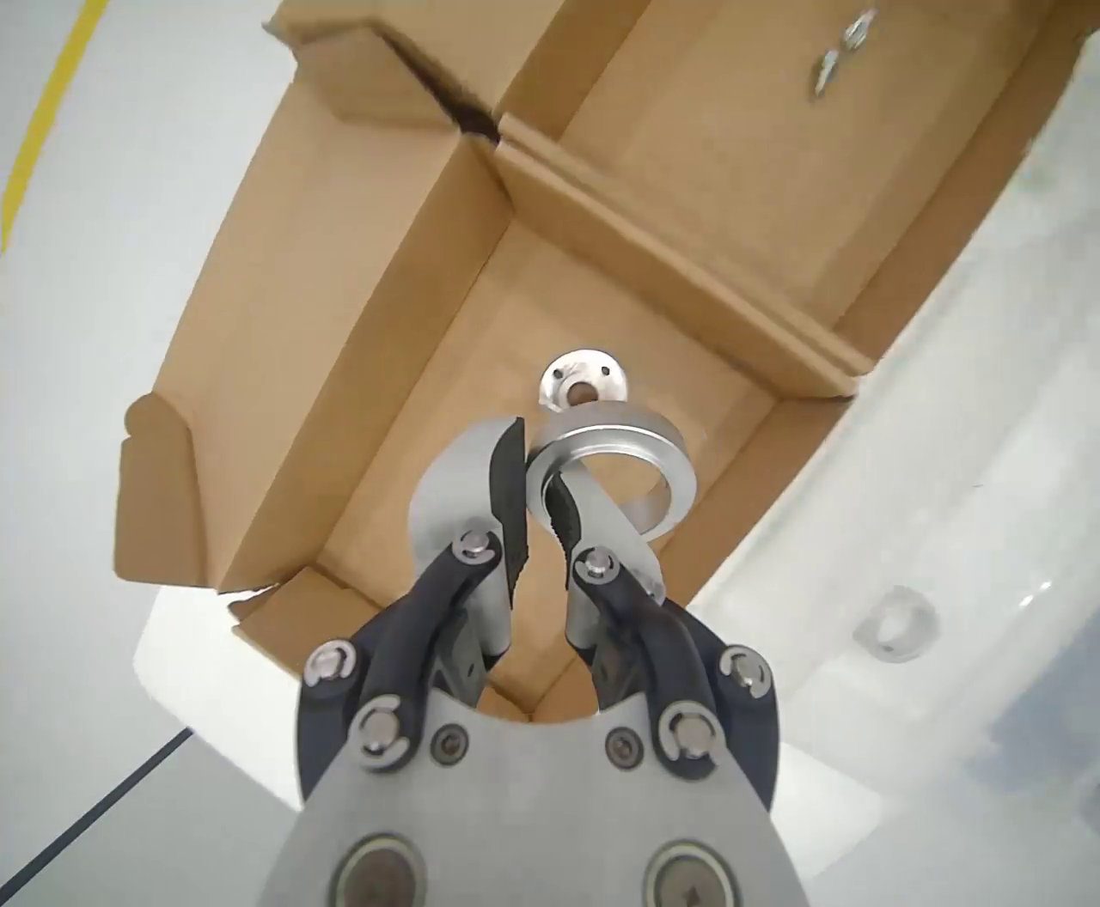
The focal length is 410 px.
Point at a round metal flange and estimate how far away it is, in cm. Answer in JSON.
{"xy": [582, 376], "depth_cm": 25.0}
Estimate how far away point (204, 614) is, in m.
0.342
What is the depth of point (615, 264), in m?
0.230
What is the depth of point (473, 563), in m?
0.081
